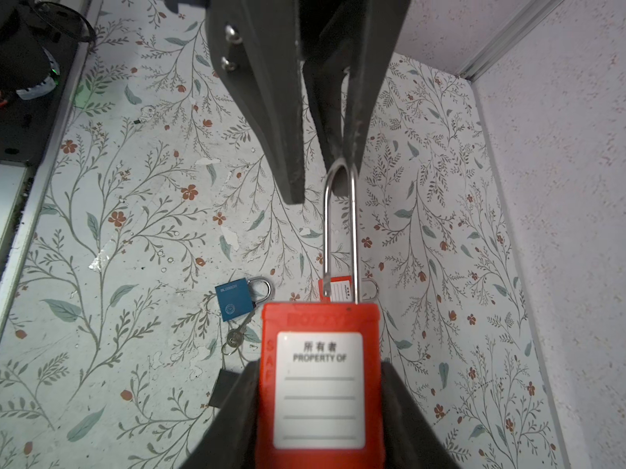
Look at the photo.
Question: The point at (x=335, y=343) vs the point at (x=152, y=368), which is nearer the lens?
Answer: The point at (x=335, y=343).

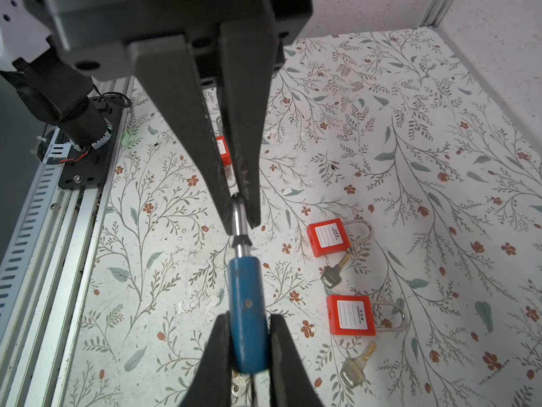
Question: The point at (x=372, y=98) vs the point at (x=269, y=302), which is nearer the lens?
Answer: The point at (x=269, y=302).

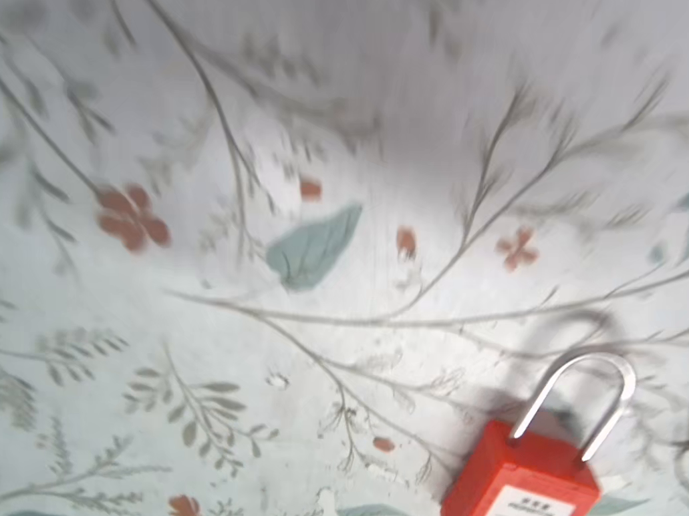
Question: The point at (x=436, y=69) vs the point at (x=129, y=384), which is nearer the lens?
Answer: The point at (x=436, y=69).

